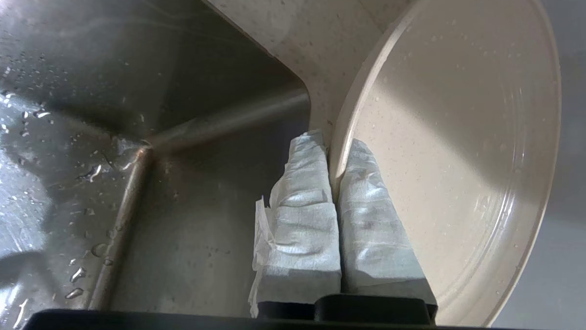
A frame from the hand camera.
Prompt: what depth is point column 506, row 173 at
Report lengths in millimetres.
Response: 215 millimetres

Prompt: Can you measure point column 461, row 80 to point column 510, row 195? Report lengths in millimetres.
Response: 106 millimetres

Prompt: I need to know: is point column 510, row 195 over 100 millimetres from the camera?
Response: Yes

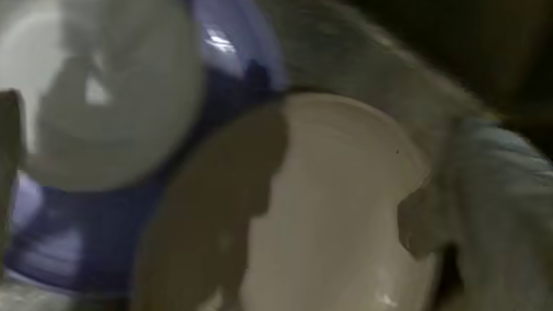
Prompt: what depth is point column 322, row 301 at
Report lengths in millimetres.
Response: 373 millimetres

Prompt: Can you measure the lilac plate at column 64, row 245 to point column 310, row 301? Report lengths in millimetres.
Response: 137 millimetres

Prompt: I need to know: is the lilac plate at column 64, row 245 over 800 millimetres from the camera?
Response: No

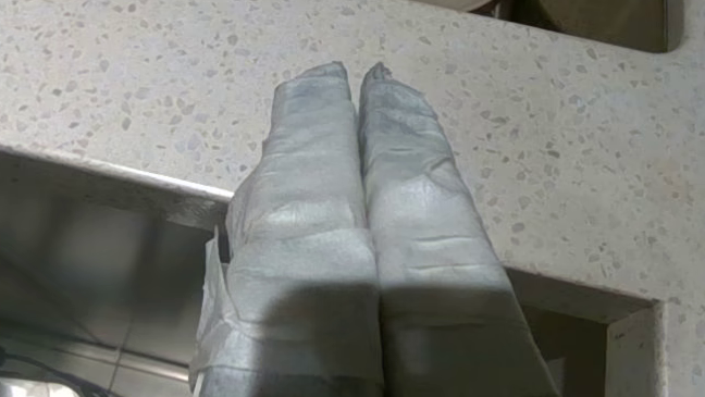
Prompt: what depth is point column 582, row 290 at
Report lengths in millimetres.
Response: 246 millimetres

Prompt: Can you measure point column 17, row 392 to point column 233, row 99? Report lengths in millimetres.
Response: 634 millimetres

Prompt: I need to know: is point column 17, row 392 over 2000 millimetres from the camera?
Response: No

